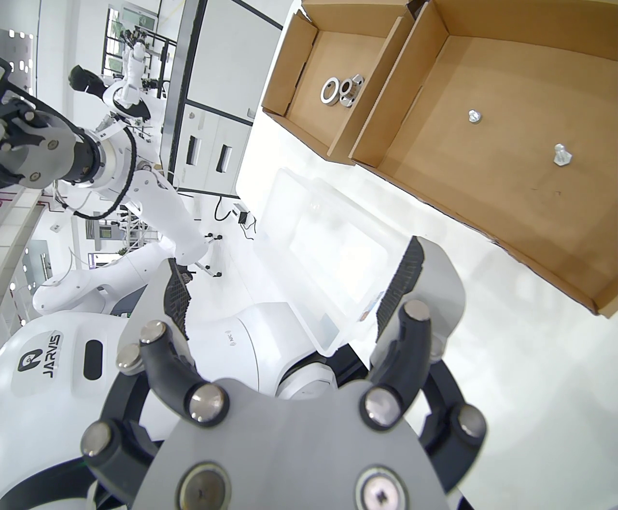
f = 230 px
Prompt: I want to know how far pixel (x=487, y=318) is from the camera.
Response: roughly 26.3 centimetres

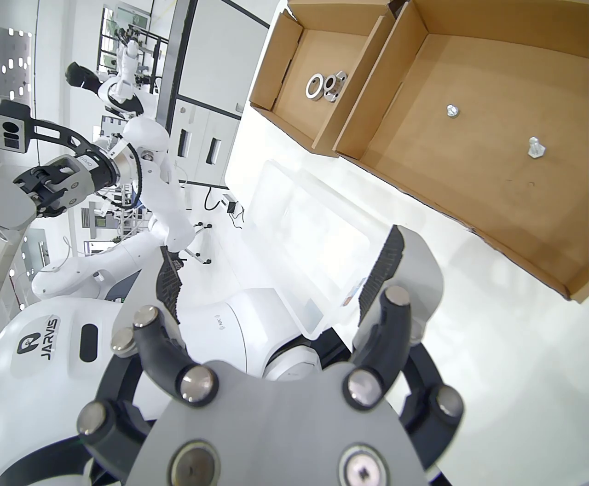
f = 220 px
Prompt: I want to know how far the flanged hub located at (x=335, y=83) is from the camera.
Response: roughly 40.6 centimetres

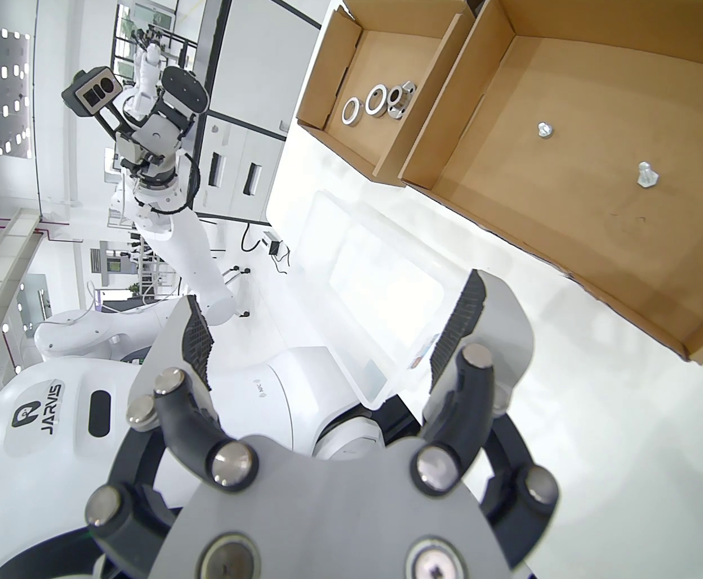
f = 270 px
Prompt: I want to know how far pixel (x=256, y=279) is from the camera.
Response: roughly 299.2 centimetres

